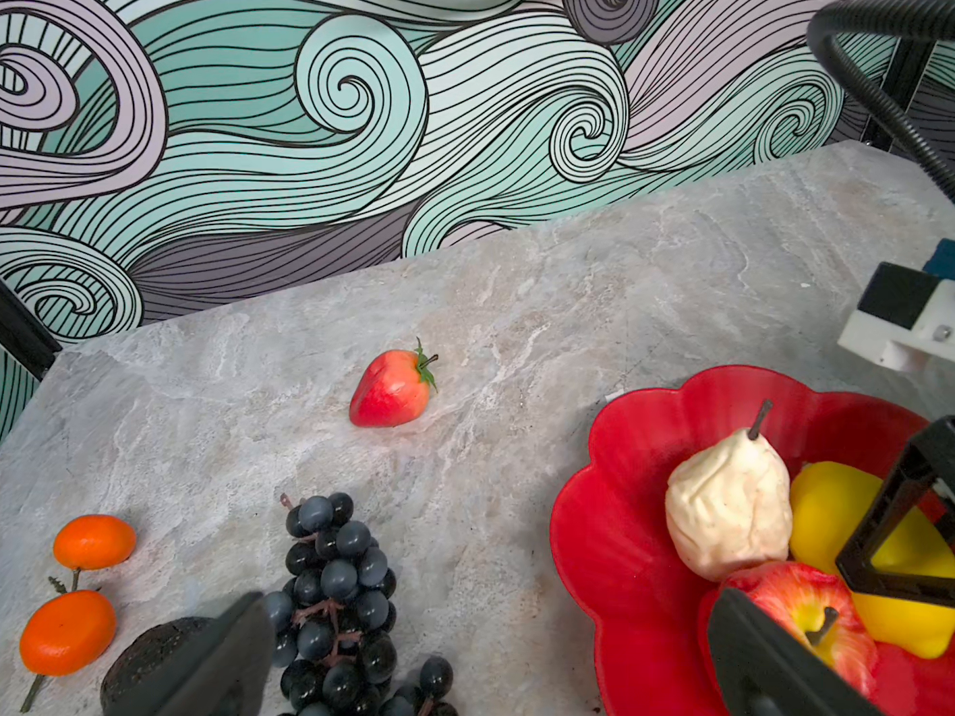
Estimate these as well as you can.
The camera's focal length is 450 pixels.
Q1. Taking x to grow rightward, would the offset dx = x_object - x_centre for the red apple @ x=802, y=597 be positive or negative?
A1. positive

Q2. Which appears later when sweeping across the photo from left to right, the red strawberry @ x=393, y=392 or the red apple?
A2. the red apple

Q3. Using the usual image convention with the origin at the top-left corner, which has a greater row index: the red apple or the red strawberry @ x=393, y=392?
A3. the red apple

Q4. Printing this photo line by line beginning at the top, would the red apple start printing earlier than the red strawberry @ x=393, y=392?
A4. no

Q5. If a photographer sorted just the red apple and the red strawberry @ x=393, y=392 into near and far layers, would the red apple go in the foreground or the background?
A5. the foreground

